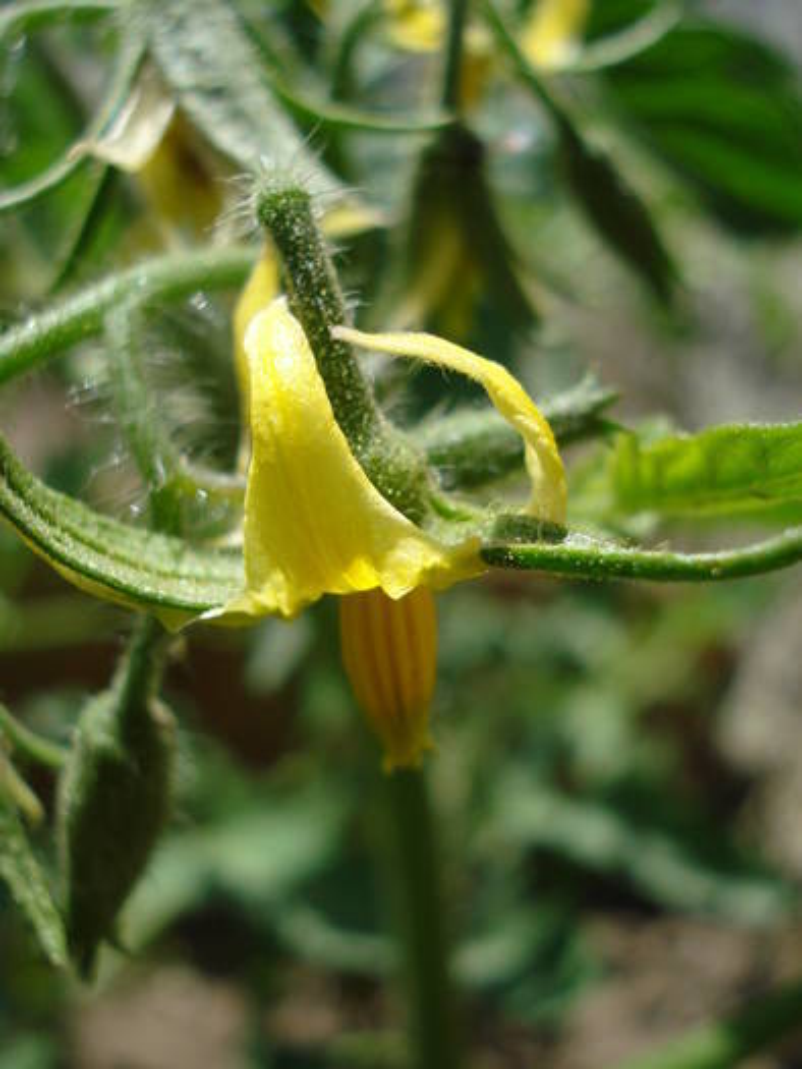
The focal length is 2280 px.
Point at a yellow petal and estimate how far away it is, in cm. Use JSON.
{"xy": [320, 495], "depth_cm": 7.9}
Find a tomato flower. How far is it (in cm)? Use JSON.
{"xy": [353, 518], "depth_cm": 8.0}
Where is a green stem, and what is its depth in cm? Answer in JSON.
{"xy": [336, 353], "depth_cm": 8.5}
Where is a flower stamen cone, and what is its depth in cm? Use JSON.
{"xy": [393, 666], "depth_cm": 8.7}
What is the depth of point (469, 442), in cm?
9.4
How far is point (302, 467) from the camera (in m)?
0.079
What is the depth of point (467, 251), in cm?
12.0
